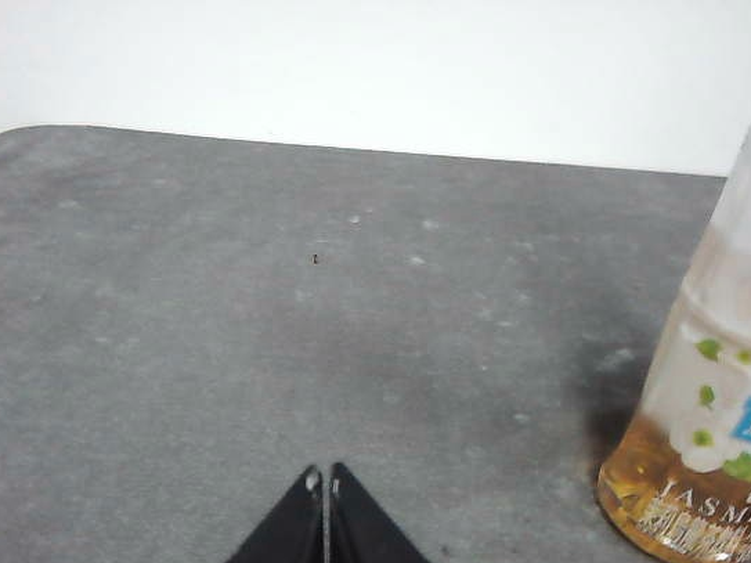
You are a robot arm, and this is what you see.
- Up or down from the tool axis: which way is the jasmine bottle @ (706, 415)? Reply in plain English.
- Go down.
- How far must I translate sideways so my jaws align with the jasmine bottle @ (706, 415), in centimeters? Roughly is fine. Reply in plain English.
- Just about 12 cm to the right.
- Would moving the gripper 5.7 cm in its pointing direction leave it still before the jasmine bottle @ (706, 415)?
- Yep.
